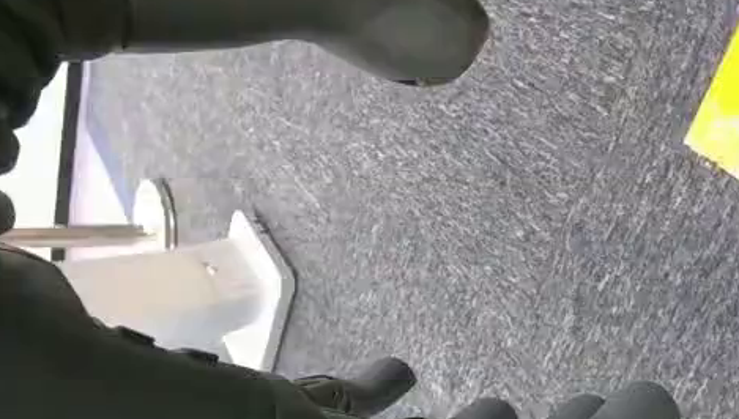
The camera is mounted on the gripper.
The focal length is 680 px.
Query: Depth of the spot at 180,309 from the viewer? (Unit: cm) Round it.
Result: 134 centimeters
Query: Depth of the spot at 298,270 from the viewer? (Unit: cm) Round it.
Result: 132 centimeters
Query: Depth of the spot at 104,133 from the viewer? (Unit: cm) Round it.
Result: 231 centimeters
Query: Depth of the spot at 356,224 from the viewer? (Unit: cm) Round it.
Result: 115 centimeters
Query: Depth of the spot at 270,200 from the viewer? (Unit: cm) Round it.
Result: 140 centimeters
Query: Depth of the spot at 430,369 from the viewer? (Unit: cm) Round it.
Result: 100 centimeters
